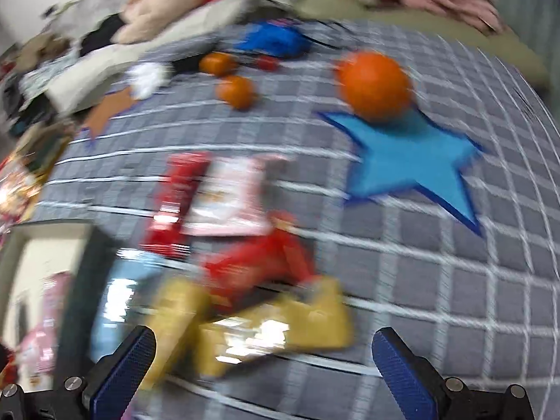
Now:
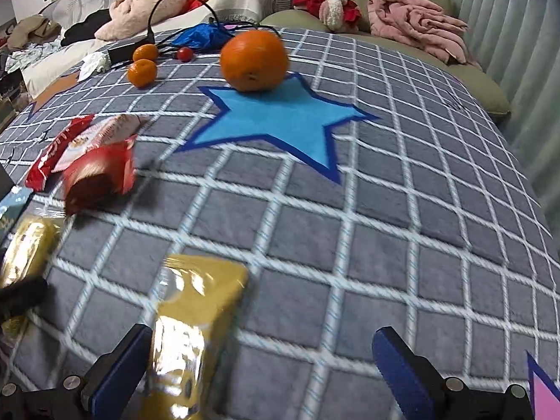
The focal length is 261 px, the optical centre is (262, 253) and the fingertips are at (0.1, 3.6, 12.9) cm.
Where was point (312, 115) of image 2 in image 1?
[438, 151]
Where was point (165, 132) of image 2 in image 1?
[313, 177]
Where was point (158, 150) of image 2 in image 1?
[319, 204]
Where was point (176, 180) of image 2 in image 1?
[359, 245]
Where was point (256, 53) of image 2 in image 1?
[391, 82]
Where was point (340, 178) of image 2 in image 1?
[482, 232]
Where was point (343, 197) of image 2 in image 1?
[487, 251]
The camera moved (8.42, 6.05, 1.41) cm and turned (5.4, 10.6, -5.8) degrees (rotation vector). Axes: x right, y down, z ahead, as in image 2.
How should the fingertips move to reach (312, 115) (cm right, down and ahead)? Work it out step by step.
In image 1: (438, 151)
Lens distortion: large, but it has little effect on this depth
With the camera's turn undone = (438, 151) rotated by (-5.4, -10.6, 5.8) degrees = (378, 200)
Shift in y = 200 - 115 = 85 px
Pixels from centre = 200 - 253 = -53 px
Depth = (focal length × move down - pixels from centre × move ahead) / shift = (261 × 6.05 - (-53) × 1.41) / 85 = (1579.05 - (-74.73)) / 85 = 1653.78 / 85 = 19.5 cm
Right of the camera ≈ 4.1 cm
Down from the camera ≈ -11.7 cm
Offset = (right, down, depth) - fingertips = (4.1, -11.7, 19.5) - (0.1, 3.6, 12.9) = (4.0, -15.3, 6.6) cm
Between the fingers? no
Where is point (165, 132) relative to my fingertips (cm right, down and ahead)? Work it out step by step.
In image 1: (313, 177)
Lens distortion: too large to triangulate
Depth by eye ≈ 18.2 cm
Right of the camera ≈ -7.7 cm
Down from the camera ≈ -9.7 cm
Offset = (right, down, depth) - fingertips = (-7.7, -9.7, 18.2) - (0.1, 3.6, 12.9) = (-7.8, -13.3, 5.3) cm
Between the fingers? no
